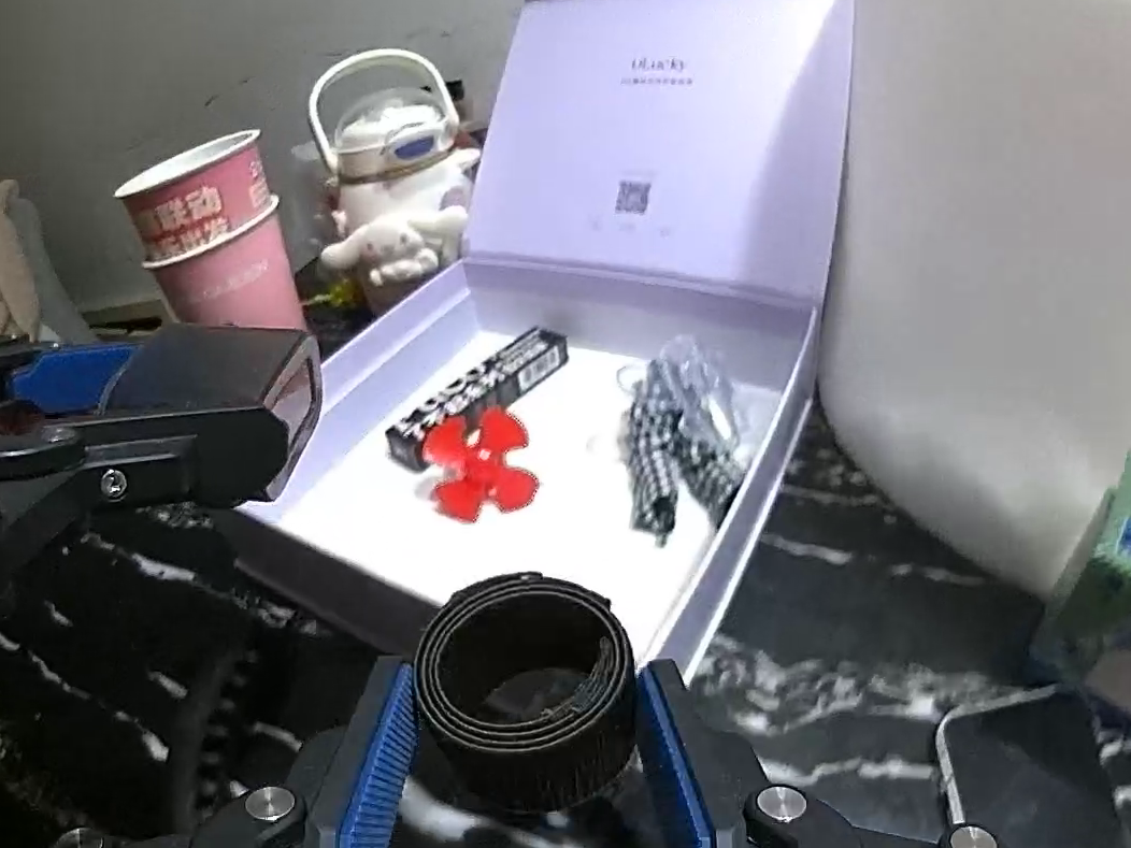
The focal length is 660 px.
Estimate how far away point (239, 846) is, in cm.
6.8
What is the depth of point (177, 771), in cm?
21.9
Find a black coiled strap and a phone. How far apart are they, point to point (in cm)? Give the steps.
Black coiled strap: at (525, 666), depth ≈ 14.1 cm
Phone: at (1020, 763), depth ≈ 17.2 cm
Offset in the image plane ≈ 18.3 cm
Depth offset = 17.2 - 14.1 = 3.1 cm
Total distance = sqrt(offset in the image plane^2 + depth offset^2) = sqrt(18.3^2 + 3.1^2) = 18.6 cm
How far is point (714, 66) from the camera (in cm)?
30.5
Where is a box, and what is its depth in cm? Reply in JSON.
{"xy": [661, 167], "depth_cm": 32.8}
